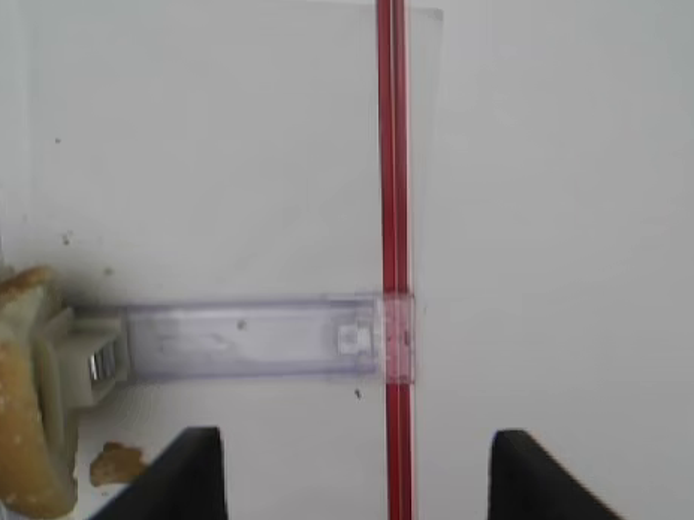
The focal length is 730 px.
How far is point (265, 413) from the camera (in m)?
0.307
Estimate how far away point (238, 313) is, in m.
0.297
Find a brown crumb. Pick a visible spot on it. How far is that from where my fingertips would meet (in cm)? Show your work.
Where the fingertips would meet: at (355, 434), depth ≈ 12.2 cm
Brown crumb: at (120, 463), depth ≈ 31.2 cm
Forward = object depth - fingertip depth = 31.2 - 12.2 = 19.0 cm
Right of the fingertips ≈ -10.1 cm
Down from the fingertips ≈ 5.1 cm
Straight-line distance = sqrt(forward^2 + right^2 + down^2) = sqrt(19.0^2 + (-10.1)^2 + 5.1^2) = 22.1 cm
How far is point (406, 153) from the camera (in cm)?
28.2
